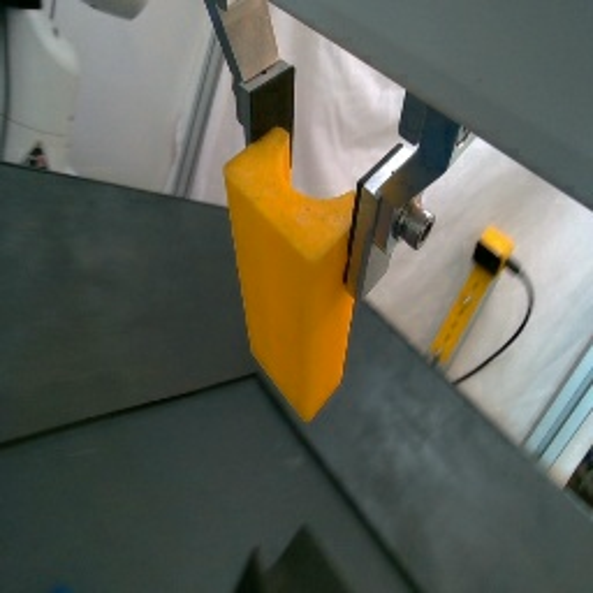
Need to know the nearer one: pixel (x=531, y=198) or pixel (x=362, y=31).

pixel (x=362, y=31)

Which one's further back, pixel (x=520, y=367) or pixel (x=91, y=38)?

pixel (x=91, y=38)

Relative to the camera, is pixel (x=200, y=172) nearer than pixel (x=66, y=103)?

no

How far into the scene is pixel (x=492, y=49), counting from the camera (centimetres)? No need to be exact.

6 cm

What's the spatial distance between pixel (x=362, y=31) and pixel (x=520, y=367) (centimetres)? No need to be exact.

62 cm

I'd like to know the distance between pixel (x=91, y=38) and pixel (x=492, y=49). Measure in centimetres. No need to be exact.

93 cm

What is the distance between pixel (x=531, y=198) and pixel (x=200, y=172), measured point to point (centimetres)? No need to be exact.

79 cm

